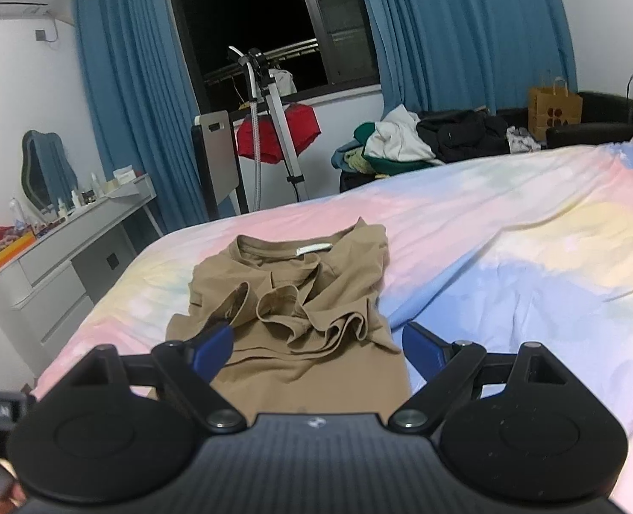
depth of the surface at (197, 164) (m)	1.06
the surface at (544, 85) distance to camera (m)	1.29
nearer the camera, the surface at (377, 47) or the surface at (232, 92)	surface at (377, 47)
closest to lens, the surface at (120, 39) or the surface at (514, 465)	surface at (514, 465)
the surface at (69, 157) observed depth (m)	1.55
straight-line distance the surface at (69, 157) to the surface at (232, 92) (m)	1.29
